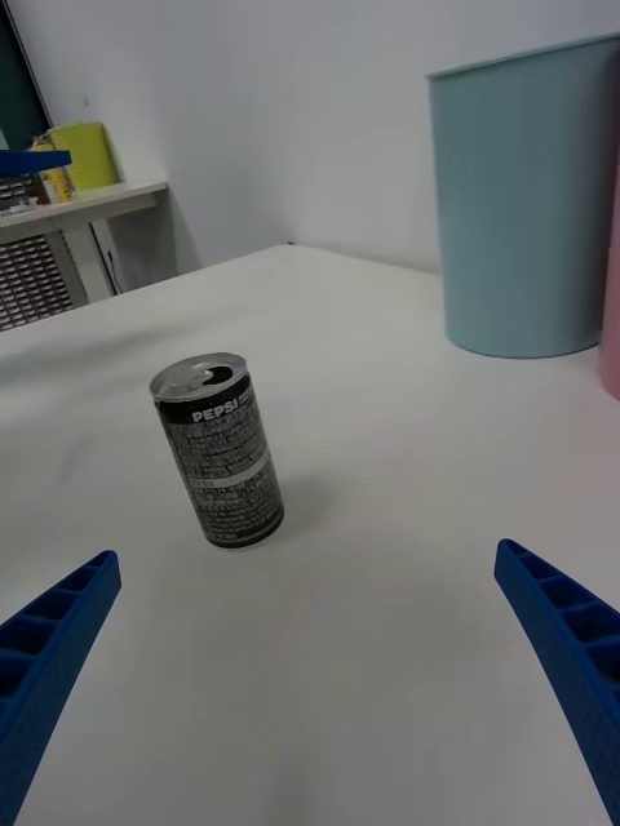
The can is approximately 5.0 cm in width.
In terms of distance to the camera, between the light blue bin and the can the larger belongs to the light blue bin.
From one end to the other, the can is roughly 11.2 cm.
